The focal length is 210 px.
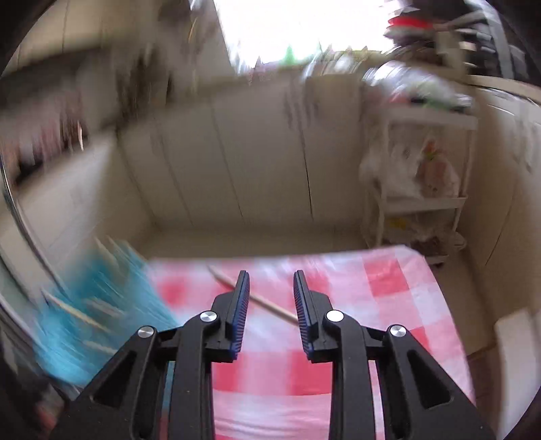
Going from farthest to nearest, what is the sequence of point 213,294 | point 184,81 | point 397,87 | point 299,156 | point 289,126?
point 184,81
point 299,156
point 289,126
point 397,87
point 213,294

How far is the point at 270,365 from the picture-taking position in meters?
0.195

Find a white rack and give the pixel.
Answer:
[426,161]

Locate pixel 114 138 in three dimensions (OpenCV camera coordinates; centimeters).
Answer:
(-100.3, -55.9, 95.0)

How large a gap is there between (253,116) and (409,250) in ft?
2.449

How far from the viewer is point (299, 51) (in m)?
0.934

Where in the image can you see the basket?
[101, 305]

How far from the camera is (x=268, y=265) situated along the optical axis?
32.3 centimetres

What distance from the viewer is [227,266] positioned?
338mm

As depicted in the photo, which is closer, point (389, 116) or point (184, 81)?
point (389, 116)

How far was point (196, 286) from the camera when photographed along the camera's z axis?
1.025 ft

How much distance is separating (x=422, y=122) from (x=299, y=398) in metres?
0.604

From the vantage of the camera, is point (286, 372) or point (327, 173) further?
point (327, 173)

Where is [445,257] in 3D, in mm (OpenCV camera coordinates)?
(709, 124, 623)

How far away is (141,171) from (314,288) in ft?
4.225

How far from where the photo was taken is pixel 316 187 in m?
0.884

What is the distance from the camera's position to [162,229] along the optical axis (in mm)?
1342

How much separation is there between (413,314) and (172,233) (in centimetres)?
137.1

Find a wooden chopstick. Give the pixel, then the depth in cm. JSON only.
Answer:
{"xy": [256, 297], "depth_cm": 27.9}

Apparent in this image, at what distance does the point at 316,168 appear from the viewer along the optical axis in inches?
32.64
